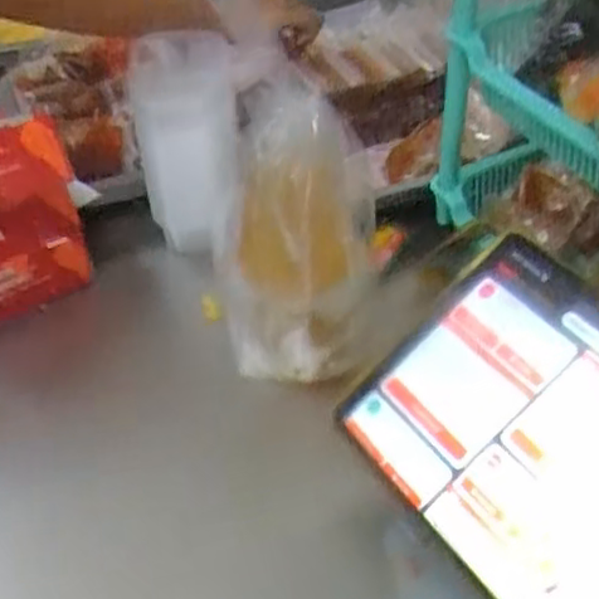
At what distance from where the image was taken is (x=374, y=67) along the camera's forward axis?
953mm

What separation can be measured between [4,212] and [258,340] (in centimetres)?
22.2

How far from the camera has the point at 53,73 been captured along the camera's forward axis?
0.888 meters

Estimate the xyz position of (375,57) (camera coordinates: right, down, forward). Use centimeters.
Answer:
(8.4, -26.7, 95.0)

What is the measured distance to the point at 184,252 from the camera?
2.496 ft

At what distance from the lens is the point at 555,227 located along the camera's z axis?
0.705m

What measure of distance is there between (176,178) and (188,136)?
4.6cm

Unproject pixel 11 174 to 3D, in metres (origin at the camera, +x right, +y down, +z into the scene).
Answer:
(-0.216, -0.094, 0.629)

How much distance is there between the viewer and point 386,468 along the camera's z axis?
0.486m

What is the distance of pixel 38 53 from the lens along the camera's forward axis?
0.927m

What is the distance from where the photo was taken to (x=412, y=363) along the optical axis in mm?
523

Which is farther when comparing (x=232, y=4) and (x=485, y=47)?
(x=232, y=4)

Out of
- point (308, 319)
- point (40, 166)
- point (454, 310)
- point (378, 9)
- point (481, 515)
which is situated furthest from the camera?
point (378, 9)

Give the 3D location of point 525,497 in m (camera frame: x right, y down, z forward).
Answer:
(0.123, 0.108, 0.459)

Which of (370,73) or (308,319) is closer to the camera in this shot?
(308,319)

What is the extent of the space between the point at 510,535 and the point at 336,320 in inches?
7.79

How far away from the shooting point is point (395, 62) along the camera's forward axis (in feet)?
3.160

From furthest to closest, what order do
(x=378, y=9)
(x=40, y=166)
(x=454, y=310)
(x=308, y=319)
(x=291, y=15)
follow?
(x=378, y=9), (x=291, y=15), (x=40, y=166), (x=308, y=319), (x=454, y=310)

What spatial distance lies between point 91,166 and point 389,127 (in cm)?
30.7

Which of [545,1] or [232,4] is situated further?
[232,4]

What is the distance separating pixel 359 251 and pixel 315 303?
4.7 centimetres

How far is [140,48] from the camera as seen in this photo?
2.887 feet
